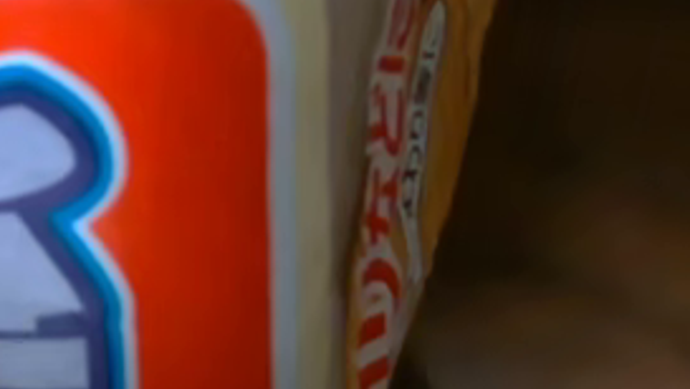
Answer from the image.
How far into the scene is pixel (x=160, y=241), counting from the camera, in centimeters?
5.7 centimeters
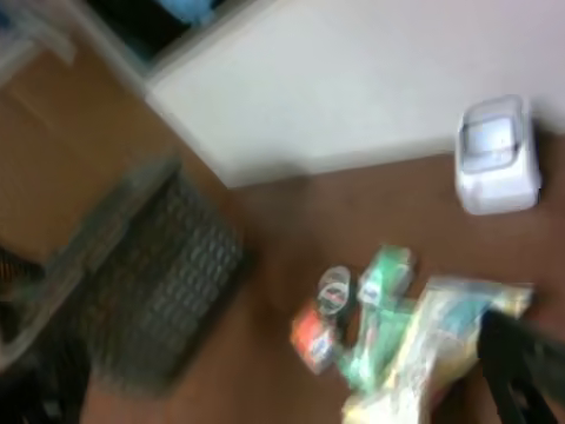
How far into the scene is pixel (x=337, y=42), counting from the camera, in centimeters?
61.1 centimeters
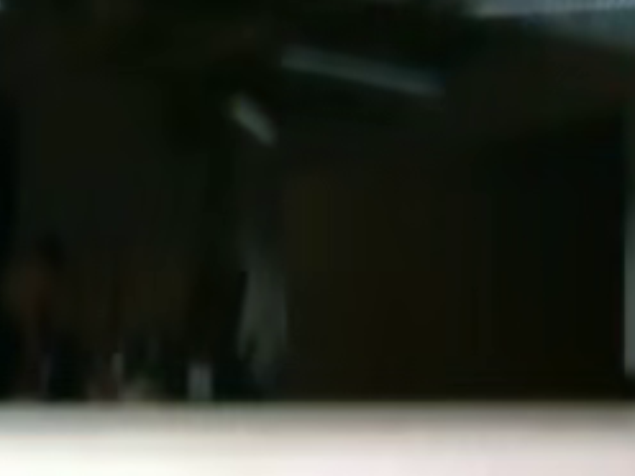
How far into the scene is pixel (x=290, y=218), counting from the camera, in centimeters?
92.1 centimeters
